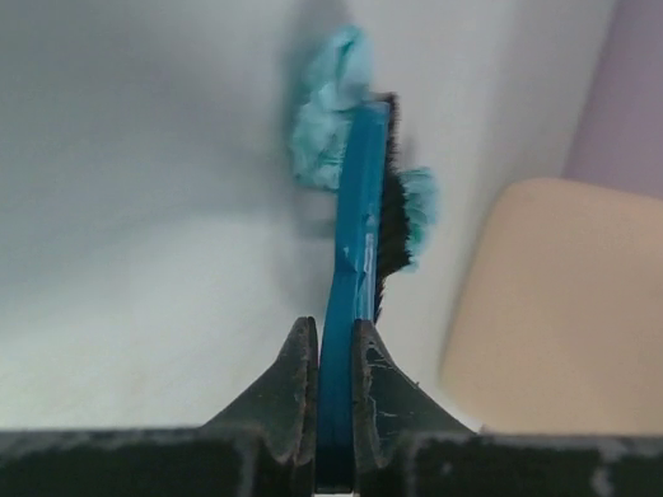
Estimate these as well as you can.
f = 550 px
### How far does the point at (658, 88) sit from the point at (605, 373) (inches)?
12.0 in.

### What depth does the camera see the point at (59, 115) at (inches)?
4.4 in.

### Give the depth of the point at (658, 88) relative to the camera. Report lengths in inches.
19.1 in.

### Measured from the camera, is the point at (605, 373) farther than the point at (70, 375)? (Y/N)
Y.

